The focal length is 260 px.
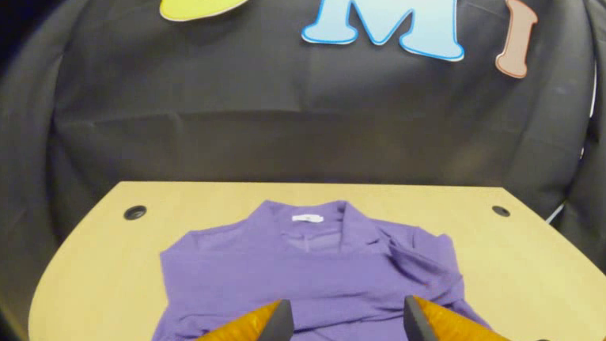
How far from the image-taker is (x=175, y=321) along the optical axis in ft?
0.76

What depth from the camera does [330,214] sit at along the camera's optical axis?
0.48 meters

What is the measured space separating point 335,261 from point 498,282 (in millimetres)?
288

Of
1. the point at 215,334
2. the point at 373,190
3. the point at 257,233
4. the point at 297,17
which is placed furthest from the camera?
the point at 373,190

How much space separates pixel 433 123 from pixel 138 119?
0.80m

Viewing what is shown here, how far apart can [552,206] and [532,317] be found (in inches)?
27.95

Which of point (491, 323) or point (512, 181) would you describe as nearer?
point (491, 323)

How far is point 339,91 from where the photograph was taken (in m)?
0.54

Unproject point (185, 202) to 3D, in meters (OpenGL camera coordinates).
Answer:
(-0.275, -0.074, -0.539)

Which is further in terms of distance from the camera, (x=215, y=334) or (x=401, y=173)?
(x=401, y=173)

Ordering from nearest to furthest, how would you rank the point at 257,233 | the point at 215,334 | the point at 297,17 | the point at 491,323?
the point at 215,334 < the point at 491,323 < the point at 257,233 < the point at 297,17

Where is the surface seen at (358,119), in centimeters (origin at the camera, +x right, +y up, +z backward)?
(12.6, 13.6, -57.0)

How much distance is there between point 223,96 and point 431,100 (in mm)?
495

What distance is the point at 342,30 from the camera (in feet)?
1.57

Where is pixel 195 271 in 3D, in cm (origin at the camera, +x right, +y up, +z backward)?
(-16.1, -15.6, -31.2)

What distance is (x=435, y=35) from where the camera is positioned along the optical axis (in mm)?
447

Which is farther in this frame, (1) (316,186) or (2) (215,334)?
(1) (316,186)

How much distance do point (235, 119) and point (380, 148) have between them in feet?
1.19

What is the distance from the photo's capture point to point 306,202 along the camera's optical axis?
0.55 meters

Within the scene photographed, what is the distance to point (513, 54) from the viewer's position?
0.44m

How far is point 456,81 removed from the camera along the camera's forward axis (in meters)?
0.50

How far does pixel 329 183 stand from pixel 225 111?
1.085 ft

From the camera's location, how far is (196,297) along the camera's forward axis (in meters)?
0.26
